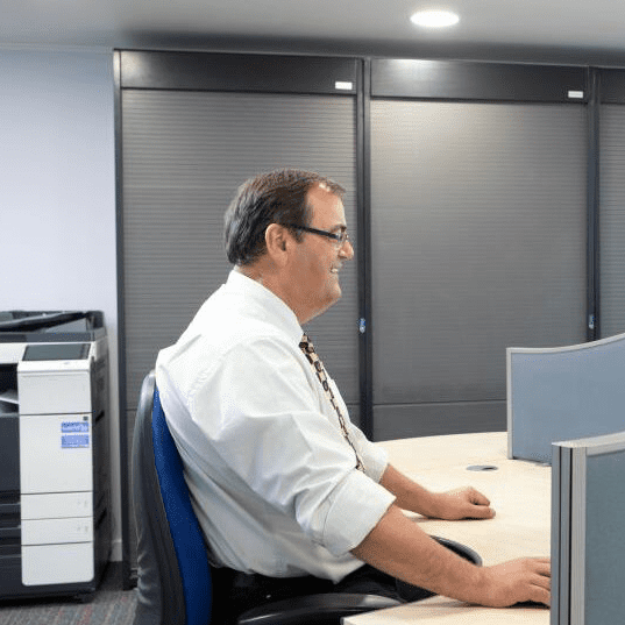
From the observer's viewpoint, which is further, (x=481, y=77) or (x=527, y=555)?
(x=481, y=77)

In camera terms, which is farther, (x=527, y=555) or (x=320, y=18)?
(x=320, y=18)

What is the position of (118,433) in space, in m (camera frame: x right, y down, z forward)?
(-0.85, 0.53, 4.20)

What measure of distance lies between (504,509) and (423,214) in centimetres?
218

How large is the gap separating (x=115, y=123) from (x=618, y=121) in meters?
2.08

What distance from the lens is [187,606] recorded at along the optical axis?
1438mm

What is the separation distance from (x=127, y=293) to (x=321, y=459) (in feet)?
8.25

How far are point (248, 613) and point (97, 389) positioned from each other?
2421mm

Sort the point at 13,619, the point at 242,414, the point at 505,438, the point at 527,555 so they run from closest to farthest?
the point at 242,414, the point at 527,555, the point at 505,438, the point at 13,619

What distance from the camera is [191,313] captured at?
377 centimetres

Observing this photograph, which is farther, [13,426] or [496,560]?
[13,426]

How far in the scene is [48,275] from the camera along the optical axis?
13.5 ft

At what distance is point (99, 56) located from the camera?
4.13 meters

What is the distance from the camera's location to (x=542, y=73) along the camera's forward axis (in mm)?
3994

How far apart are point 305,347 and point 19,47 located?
2.89 metres

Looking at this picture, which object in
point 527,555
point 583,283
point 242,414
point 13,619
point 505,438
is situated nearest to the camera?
point 242,414

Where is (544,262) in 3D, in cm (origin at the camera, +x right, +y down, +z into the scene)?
(97, -21, 403)

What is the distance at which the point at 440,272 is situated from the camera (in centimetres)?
394

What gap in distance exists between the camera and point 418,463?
2.30 m

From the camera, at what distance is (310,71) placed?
12.5 ft

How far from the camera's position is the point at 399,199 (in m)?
3.90

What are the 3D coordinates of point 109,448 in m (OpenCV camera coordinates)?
(-0.87, 0.59, 4.15)

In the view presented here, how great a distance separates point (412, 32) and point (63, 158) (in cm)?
156
